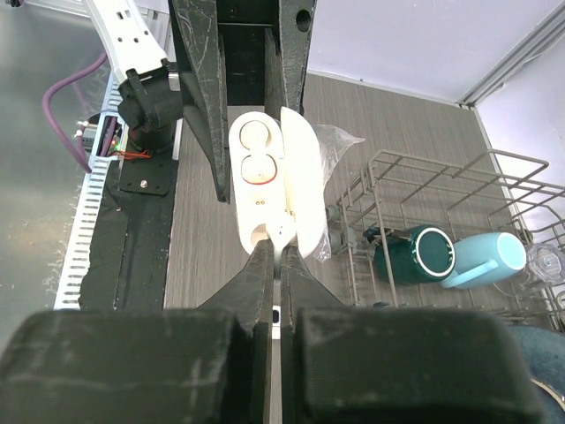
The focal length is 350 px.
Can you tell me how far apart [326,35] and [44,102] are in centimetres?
57.8

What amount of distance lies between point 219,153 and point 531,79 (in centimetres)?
90.2

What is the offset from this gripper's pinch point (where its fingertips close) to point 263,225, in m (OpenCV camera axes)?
(-0.006, -0.012, 0.002)

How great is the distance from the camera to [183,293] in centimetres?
47.2

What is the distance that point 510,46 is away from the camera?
2.559 feet

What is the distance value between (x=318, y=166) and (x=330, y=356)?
112 millimetres

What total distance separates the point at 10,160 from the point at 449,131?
2.751 ft

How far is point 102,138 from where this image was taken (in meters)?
0.53

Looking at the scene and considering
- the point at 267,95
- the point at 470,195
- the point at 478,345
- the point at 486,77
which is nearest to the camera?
the point at 478,345

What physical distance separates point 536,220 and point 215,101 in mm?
803

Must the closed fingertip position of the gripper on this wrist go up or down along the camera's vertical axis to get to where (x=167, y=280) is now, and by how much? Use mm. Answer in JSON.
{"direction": "down", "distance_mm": 77}

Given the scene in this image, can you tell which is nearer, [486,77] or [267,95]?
[267,95]

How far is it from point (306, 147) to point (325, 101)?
615 millimetres

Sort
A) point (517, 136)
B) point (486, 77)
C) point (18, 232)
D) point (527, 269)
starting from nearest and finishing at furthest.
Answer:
point (18, 232) → point (527, 269) → point (517, 136) → point (486, 77)

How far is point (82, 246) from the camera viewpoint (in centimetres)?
45.7

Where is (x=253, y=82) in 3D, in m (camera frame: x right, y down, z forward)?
(-0.018, -0.076, 0.204)

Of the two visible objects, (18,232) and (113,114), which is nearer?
(18,232)

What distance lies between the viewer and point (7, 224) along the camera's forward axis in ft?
1.45

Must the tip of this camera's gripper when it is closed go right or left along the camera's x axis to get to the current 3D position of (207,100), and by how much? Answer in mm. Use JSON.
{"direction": "left", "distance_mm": 31}

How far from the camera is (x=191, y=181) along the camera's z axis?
1.797ft

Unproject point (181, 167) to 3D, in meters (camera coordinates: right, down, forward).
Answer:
(-0.164, -0.070, 0.553)

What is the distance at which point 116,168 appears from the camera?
1.693 ft

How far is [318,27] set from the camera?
73.0 centimetres

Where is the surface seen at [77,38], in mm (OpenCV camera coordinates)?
(-360, -301, 596)

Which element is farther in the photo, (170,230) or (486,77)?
(486,77)

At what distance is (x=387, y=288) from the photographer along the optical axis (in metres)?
0.57

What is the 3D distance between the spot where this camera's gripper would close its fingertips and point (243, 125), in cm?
5.8
